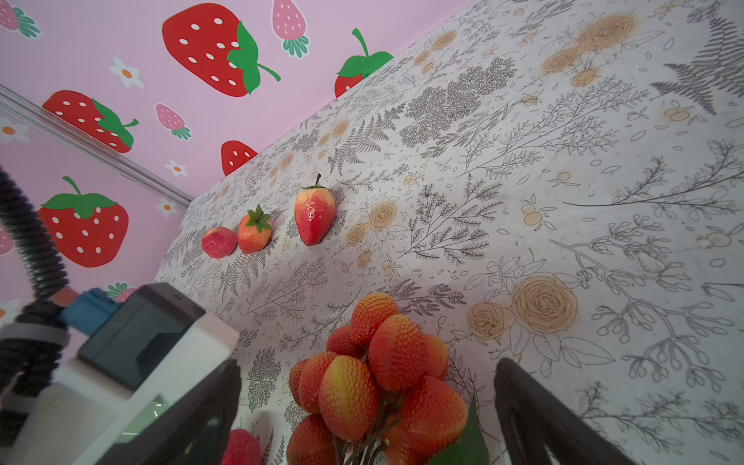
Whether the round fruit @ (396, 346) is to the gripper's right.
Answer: Yes.
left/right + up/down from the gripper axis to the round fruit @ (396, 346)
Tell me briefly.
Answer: Move 18 millimeters right and 37 millimeters down.
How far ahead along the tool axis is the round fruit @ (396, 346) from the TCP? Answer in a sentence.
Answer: The along-axis distance from the fingertips to the round fruit @ (396, 346) works out to 43 millimeters.
